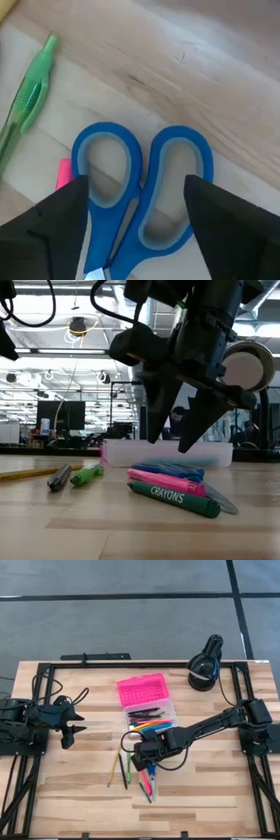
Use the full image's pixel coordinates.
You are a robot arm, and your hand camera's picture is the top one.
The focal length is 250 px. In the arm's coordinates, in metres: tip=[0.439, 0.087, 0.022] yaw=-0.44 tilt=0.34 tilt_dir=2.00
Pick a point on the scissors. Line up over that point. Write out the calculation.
Scissors: at (136, 179)
Spot straight below the gripper: (146, 169)
Gap right in the picture ≈ -0.005 m
Gap up in the picture ≈ -0.005 m
Picture right, in the arm's axes = (cos(yaw), sin(yaw)) = (cos(-0.44), sin(-0.44)) = (0.905, -0.426)
Picture up, in the arm's axes = (-sin(yaw), cos(yaw)) = (0.426, 0.905)
Move = gap right × picture right + gap up × picture up = -0.005 × (0.905, -0.426) + (-0.005) × (0.426, 0.905) = (-0.007, -0.002) m
Target = tip + move = (0.439, 0.087) + (-0.007, -0.002) = (0.432, 0.085) m
Distance to move = √((-0.007)² + (-0.002)²) = 0.007 m
Already lined up (within 0.02 m)? 0.007 < 0.02, so yes
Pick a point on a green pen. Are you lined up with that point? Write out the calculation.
Green pen: at (16, 125)
Spot straight below the gripper: (146, 169)
Gap right in the picture ≈ -0.080 m
Gap up in the picture ≈ 0.022 m
Picture right, in the arm's axes = (cos(yaw), sin(yaw)) = (cos(-0.44), sin(-0.44)) = (0.905, -0.426)
Picture up, in the arm's axes = (-sin(yaw), cos(yaw)) = (0.426, 0.905)
Move = gap right × picture right + gap up × picture up = -0.080 × (0.905, -0.426) + 0.022 × (0.426, 0.905) = (-0.063, 0.054) m
Target = tip + move = (0.439, 0.087) + (-0.063, 0.054) = (0.376, 0.141) m
Distance to move = √((-0.063)² + 0.054²) = 0.083 m
Lined up (within 0.02 m)? 0.083 ≥ 0.02, so no
